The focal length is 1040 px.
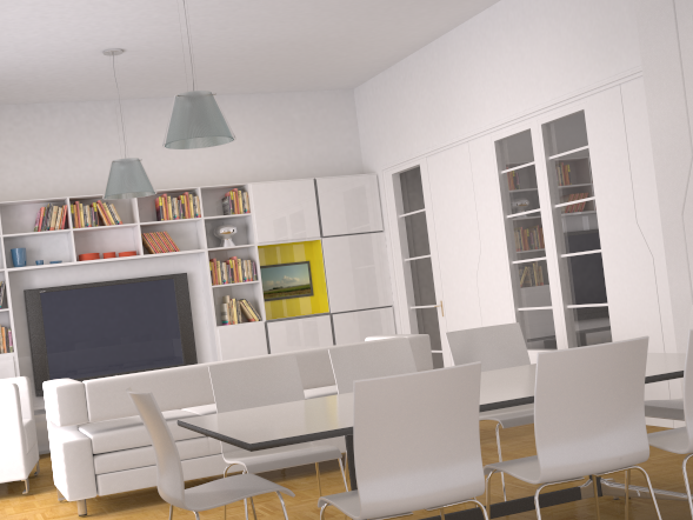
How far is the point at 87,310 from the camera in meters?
10.5

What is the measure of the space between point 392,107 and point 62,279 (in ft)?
12.6

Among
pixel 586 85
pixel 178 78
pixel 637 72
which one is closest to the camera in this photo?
pixel 637 72

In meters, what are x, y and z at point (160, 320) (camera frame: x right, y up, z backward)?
(-1.93, -0.63, -10.77)

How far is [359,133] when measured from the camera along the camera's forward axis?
11.9 m

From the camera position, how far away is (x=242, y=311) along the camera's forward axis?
1109cm

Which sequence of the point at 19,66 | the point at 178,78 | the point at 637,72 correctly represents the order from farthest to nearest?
the point at 178,78, the point at 19,66, the point at 637,72

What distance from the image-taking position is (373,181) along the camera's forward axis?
37.8 ft

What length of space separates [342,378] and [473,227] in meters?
4.42

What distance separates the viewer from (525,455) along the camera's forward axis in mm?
6893

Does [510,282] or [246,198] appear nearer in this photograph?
[510,282]

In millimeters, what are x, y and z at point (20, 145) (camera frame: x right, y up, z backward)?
(-3306, 1163, -10550)

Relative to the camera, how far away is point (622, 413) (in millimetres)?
3848

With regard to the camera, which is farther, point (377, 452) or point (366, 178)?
point (366, 178)

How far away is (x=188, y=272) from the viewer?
10999 millimetres

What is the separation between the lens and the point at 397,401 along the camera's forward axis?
3458 millimetres

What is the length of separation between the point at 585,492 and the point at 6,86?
23.1 ft

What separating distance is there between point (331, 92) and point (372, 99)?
1.93 ft

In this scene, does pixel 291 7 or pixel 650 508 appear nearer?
pixel 650 508

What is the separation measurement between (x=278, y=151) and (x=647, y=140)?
203 inches

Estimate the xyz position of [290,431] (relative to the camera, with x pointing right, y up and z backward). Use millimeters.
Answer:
(-213, -646, -3918)

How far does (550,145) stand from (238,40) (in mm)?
2838

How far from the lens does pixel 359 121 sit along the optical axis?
39.0ft
